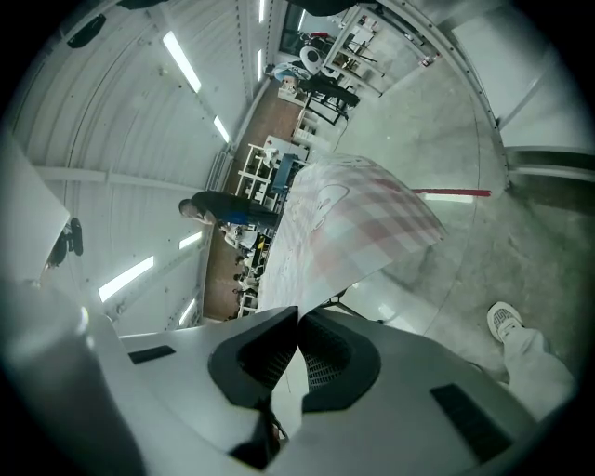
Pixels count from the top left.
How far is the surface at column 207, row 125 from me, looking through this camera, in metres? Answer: 1.787 m.
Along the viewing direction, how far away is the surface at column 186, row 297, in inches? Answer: 110.6 in.
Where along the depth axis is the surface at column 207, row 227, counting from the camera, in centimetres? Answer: 293.5 cm.
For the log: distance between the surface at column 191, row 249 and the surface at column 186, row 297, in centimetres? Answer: 132.6 cm.
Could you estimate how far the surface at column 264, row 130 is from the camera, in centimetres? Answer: 289.7 cm.
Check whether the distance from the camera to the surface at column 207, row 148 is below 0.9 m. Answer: No.
